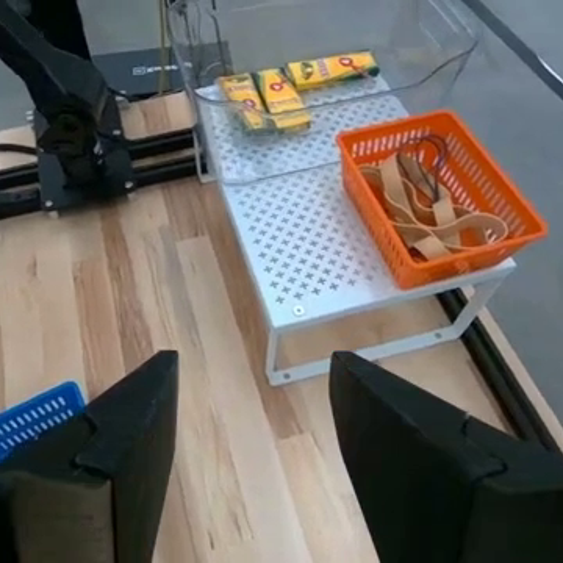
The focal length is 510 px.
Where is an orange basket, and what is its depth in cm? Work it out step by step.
Pixel: (482, 188)
Edges: (367, 226), (491, 158)
Size in pixels = √((491 - 367)² + (226 - 158)²) = 141 px
Physical size ≈ 12.0 cm
Depth = focal length × physical size / size in pixels = 510 × 12.0 / 141 = 43.4 cm
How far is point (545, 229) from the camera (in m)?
0.384
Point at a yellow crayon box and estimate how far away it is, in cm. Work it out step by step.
Pixel: (316, 72)
Edges: (291, 77), (374, 61)
Size in pixels = √((374 - 291)² + (77 - 61)²) = 85 px
Physical size ≈ 10.1 cm
Depth = focal length × physical size / size in pixels = 510 × 10.1 / 85 = 60.6 cm
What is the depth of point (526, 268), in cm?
162.0
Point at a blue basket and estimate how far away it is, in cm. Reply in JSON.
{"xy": [16, 424], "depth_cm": 48.5}
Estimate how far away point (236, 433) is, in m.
0.509
